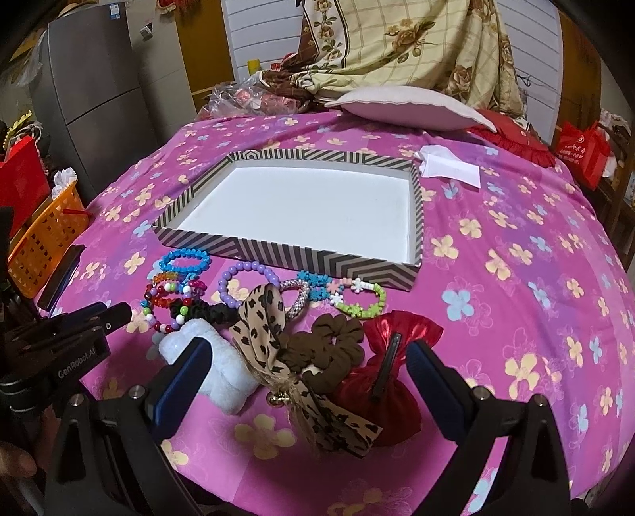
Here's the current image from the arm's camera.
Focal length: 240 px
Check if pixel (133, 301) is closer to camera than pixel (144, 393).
no
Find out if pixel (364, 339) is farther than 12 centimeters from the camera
yes
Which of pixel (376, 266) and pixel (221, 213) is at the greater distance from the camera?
pixel (221, 213)
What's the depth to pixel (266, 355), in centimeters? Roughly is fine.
~17 centimeters
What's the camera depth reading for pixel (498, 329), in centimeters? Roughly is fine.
~18 centimeters
